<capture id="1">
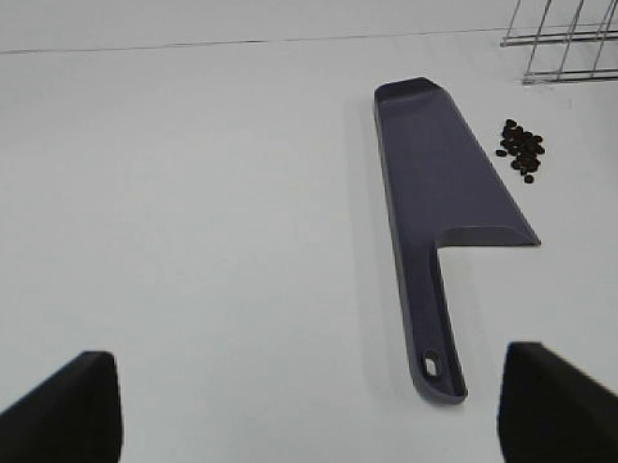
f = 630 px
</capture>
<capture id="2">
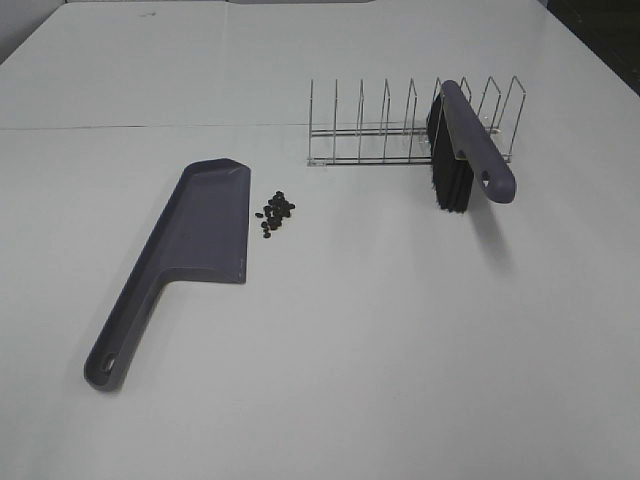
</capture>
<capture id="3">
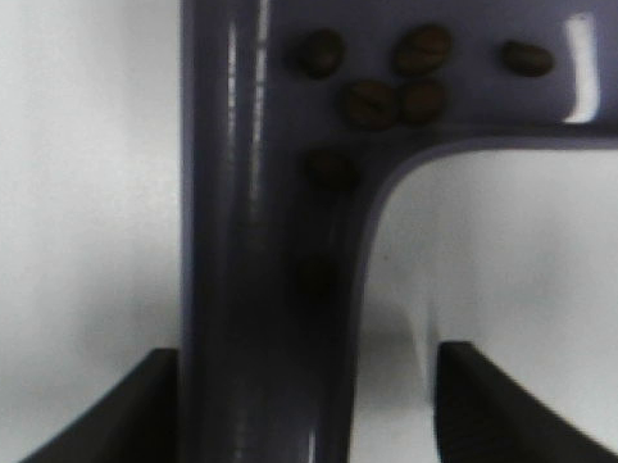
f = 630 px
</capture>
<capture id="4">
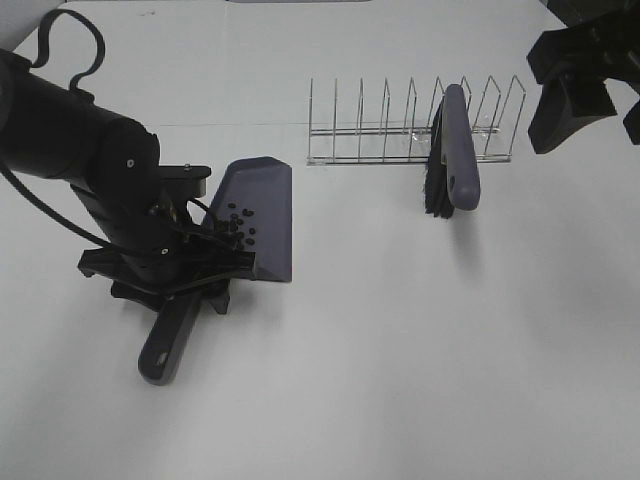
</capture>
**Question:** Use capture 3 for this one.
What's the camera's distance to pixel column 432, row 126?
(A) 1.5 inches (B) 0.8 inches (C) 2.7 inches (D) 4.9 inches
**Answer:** D

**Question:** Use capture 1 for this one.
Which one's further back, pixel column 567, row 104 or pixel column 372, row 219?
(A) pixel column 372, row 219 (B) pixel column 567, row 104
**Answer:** B

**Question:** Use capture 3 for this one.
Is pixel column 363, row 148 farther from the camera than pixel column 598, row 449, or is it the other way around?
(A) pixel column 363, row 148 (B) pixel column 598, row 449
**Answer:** A

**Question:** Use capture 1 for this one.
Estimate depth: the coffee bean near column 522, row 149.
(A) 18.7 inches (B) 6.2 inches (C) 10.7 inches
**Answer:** A

